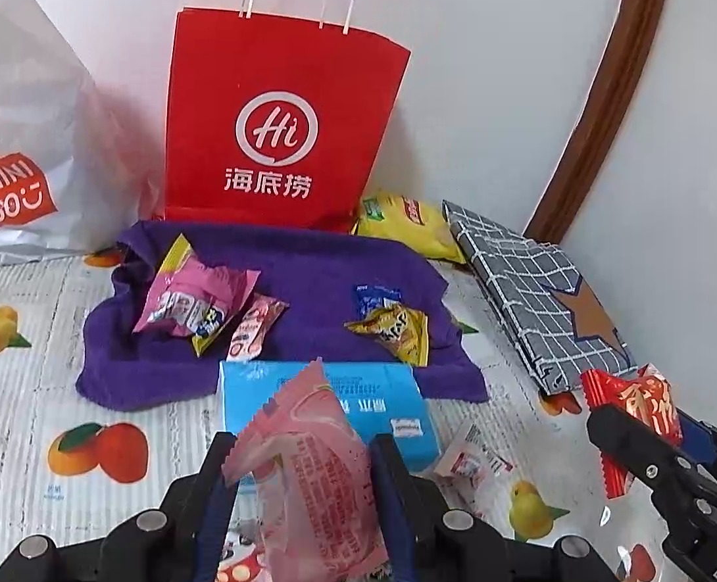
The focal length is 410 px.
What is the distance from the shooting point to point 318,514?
0.090 meters

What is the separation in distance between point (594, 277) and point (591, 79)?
37.3 cm

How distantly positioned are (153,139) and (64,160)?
176 mm

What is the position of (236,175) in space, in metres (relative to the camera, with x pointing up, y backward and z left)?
(0.128, -0.411, 0.128)

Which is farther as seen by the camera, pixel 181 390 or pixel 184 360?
pixel 184 360

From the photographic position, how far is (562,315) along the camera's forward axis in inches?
22.15

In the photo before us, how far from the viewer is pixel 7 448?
20.3cm

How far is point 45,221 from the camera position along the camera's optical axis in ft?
1.046

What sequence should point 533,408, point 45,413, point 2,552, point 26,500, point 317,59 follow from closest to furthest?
point 2,552, point 26,500, point 45,413, point 317,59, point 533,408

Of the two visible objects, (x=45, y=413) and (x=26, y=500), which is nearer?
(x=26, y=500)

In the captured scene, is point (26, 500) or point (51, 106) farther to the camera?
point (51, 106)

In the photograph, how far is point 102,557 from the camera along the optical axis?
49 millimetres

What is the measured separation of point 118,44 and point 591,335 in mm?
751

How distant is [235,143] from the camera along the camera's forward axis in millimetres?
387

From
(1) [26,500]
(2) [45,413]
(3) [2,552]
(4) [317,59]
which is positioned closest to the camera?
(3) [2,552]

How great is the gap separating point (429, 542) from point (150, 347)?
1.046ft

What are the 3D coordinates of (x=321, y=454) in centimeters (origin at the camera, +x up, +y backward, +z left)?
(-4.2, -9.8, 0.9)

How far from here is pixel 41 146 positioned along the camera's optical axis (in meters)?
0.266

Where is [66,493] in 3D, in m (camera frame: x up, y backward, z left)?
(-0.139, -0.203, 0.204)

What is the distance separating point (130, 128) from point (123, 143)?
0.070 meters

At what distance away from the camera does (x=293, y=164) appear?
418mm

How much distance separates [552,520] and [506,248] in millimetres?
449

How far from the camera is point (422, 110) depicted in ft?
1.828
